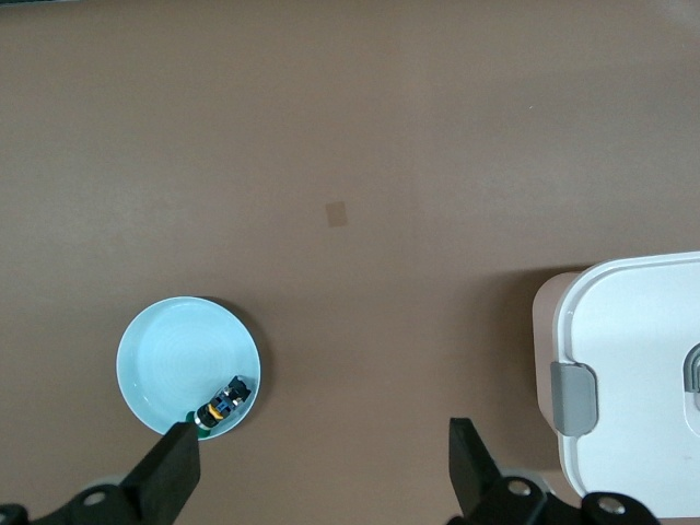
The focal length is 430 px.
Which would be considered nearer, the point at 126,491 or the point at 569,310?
the point at 126,491

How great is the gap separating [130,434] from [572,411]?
532 millimetres

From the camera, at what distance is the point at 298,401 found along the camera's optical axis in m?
0.542

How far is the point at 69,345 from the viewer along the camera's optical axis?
0.555 meters

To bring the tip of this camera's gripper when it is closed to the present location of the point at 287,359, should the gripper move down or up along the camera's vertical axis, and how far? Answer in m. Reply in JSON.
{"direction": "down", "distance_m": 0.055}

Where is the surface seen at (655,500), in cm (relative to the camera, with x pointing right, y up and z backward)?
(27.1, -21.0, -37.8)

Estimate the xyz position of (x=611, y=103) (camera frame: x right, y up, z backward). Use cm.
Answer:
(30.5, 19.3, -49.5)

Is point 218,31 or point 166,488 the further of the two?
point 218,31

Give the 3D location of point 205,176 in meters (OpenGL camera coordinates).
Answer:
(-0.186, 0.113, -0.529)

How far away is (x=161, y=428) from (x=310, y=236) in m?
0.311

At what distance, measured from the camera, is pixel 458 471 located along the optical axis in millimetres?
134

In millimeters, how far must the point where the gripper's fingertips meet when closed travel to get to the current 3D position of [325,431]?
407

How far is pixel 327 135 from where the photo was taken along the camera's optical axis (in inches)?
20.33

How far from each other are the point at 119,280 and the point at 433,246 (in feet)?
1.323

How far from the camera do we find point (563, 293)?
14.94 inches

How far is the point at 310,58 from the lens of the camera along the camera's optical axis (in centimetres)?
51.1

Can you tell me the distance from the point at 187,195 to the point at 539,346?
456 millimetres

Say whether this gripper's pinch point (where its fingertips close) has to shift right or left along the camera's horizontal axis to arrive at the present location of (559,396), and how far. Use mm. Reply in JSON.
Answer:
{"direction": "right", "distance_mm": 194}

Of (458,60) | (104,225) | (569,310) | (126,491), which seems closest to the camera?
(126,491)

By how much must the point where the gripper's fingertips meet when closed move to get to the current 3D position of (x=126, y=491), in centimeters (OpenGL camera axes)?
(-5.0, 0.3, 5.3)

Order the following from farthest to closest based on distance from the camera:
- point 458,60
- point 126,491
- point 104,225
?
1. point 104,225
2. point 458,60
3. point 126,491

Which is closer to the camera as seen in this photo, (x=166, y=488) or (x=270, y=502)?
(x=166, y=488)

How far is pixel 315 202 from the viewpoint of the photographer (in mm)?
523

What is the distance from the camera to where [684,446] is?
373 millimetres

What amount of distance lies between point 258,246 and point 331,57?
247 mm

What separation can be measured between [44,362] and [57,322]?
0.059 m

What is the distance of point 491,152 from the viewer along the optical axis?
19.94 inches
